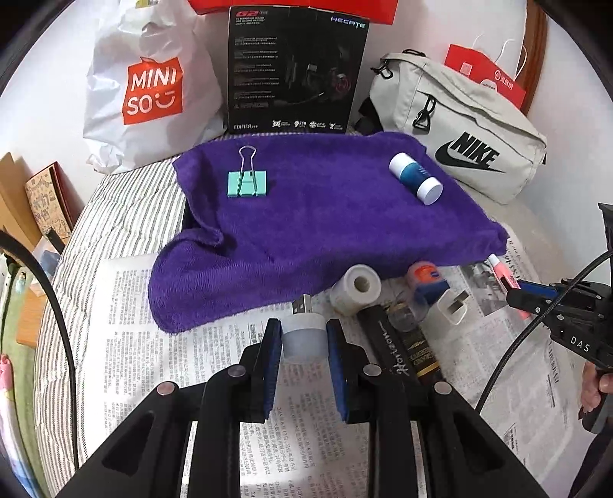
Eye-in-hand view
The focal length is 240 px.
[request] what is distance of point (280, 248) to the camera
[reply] 20.1 centimetres
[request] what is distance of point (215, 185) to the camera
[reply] 23.8 centimetres
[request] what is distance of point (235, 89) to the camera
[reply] 27.5 centimetres
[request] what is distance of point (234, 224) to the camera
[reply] 21.0 centimetres
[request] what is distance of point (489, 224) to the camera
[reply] 21.6 centimetres
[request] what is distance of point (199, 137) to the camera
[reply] 29.8 centimetres
